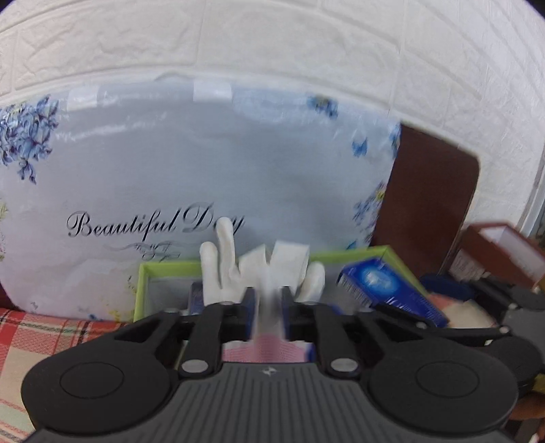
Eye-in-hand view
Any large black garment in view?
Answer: No.
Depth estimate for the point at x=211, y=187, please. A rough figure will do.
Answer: ~0.20 m.
